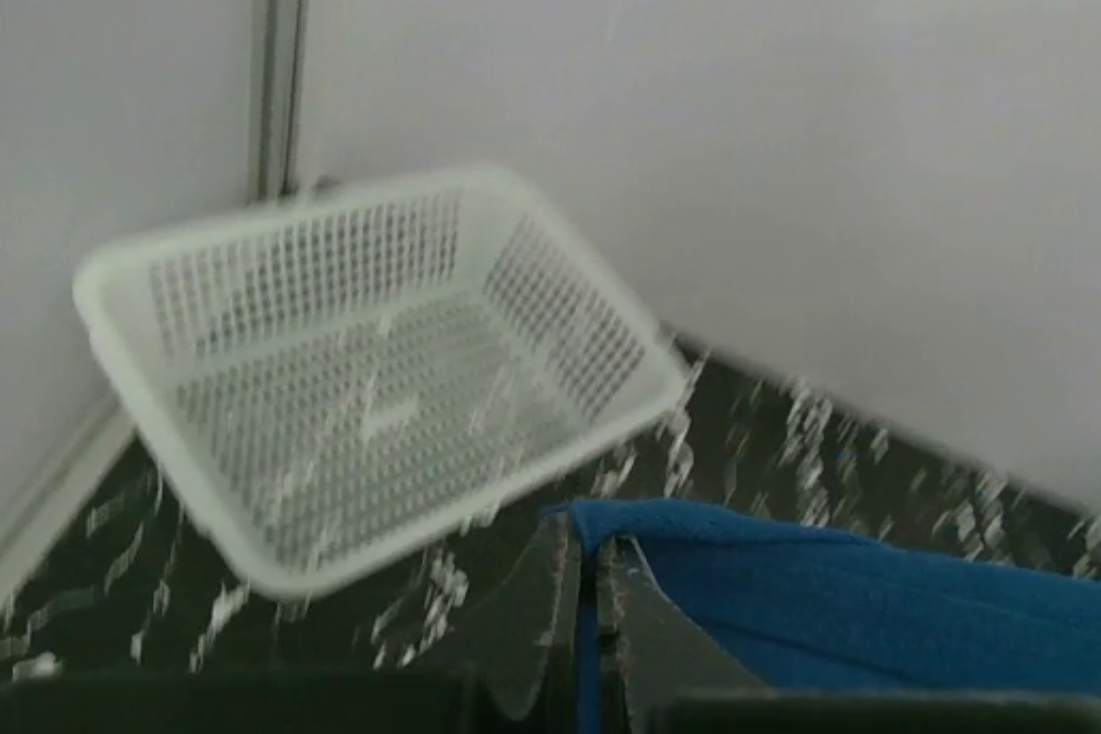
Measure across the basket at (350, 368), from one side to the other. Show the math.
Real span ≈ 25.7 cm
Opposite edges: (313, 202), (466, 521)
Span in the image = √((466 - 313)² + (521 - 202)²) = 354 px
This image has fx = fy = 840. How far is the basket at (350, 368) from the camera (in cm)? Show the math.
Depth = focal length × real span / span in the image = 840 × 25.7 / 354 = 61.0 cm
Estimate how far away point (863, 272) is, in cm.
71.1
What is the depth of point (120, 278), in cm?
51.1
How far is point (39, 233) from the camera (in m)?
0.458
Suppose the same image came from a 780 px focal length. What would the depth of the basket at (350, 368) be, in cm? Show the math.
Depth = focal length × real span / span in the image = 780 × 25.7 / 354 = 56.6 cm
